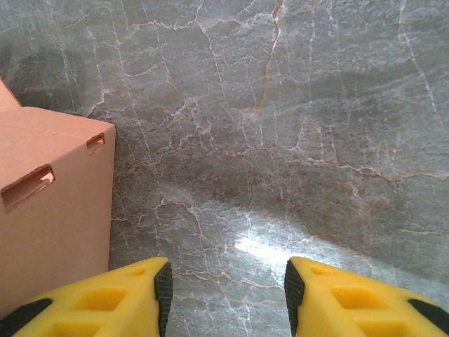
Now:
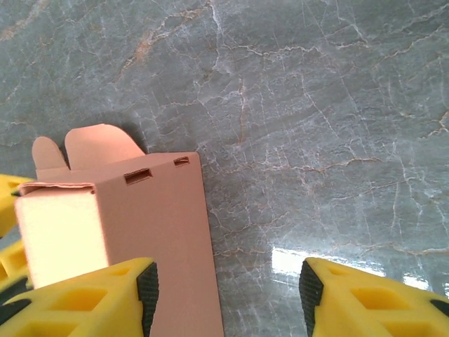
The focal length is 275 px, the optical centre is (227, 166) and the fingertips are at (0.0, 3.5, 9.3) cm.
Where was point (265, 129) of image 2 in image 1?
[307, 92]
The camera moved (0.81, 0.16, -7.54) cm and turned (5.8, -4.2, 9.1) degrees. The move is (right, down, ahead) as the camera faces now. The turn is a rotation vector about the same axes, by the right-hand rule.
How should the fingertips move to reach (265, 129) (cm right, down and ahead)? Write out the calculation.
In image 1: (307, 92)
Lens distortion: small
Corrected for the turn = (307, 92) rotated by (-5.8, 4.2, -9.1) degrees = (316, 107)
Disparity in x = 316 − 265 = 51 px
Pixels from centre = 316 − 227 = 89 px
Depth = (focal length × move right − pixels from centre × move ahead) ÷ disparity = (275 × 0.81 − 89 × (-7.54)) ÷ 51 = (222.75 − (-671.06)) ÷ 51 = 893.81 ÷ 51 = 17.5 cm
Right of the camera = (x − centre x) × depth ÷ focal length = (265 − 227) × 17.5 ÷ 275 = 2.4 cm
Down from the camera = (y − centre y) × depth ÷ focal length = (129 − 166) × 17.5 ÷ 275 = -2.4 cm
From the fingertips = (right, down, depth) − fingertips = (2.4, -2.4, 17.5) − (0.0, 3.5, 9.3) = (2.4, -5.9, 8.2) cm
Between the fingers? no
